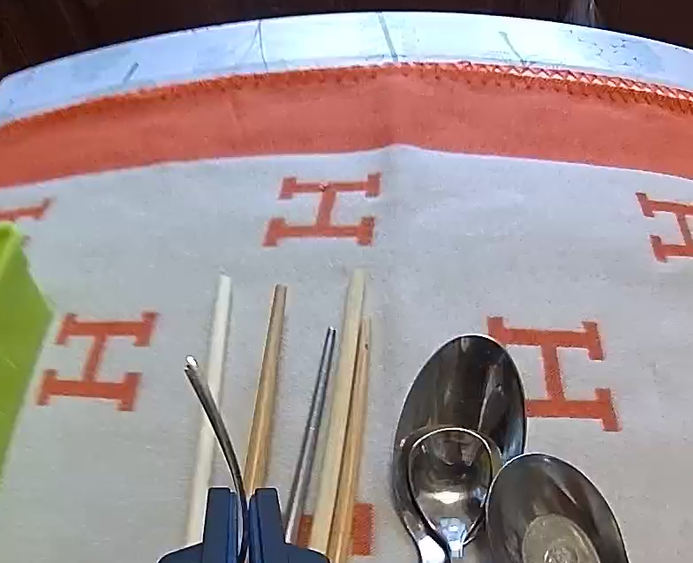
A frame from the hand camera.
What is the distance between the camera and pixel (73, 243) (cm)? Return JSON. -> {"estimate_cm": 24.0}
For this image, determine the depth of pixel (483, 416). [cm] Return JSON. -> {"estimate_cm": 15.2}
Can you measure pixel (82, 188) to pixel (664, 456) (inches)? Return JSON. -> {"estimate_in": 11.7}
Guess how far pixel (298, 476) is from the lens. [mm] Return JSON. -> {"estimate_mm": 162}
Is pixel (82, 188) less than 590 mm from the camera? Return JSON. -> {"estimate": true}
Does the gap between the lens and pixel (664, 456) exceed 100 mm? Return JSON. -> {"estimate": true}
